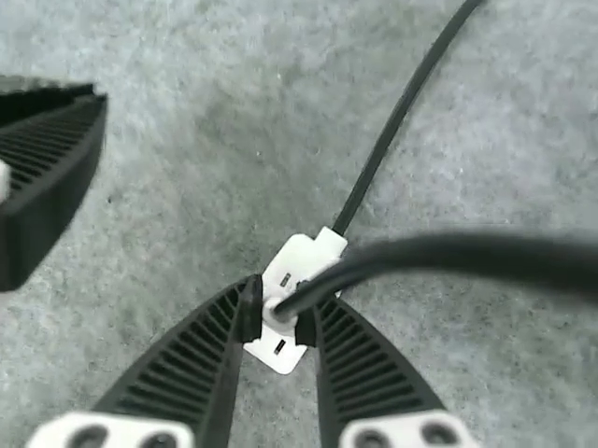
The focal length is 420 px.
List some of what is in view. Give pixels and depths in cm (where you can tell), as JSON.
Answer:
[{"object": "thick black cable", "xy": [448, 257]}, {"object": "socket", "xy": [298, 265]}, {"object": "white two-prong plug", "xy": [277, 312], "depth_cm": 12.8}]

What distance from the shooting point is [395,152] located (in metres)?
0.18

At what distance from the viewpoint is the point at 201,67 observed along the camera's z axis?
201mm

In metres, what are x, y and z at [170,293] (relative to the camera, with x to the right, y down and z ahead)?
(-0.057, 0.034, 0.197)

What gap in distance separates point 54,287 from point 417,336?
171 millimetres

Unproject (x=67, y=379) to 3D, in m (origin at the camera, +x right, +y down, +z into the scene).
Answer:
(-0.108, 0.076, 0.203)

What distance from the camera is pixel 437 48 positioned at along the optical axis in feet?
0.60

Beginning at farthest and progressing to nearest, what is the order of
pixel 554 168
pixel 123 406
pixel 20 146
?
1. pixel 554 168
2. pixel 20 146
3. pixel 123 406

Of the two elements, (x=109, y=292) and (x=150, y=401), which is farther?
(x=109, y=292)

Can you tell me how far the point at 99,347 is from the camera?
201 mm

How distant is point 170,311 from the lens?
197mm

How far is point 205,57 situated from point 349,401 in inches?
6.72

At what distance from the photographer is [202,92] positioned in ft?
0.66

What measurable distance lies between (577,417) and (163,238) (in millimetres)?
190

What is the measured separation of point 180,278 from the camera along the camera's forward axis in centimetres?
19.7

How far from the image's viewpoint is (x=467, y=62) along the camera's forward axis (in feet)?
0.59

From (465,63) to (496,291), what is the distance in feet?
0.32

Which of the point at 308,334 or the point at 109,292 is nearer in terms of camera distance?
the point at 308,334
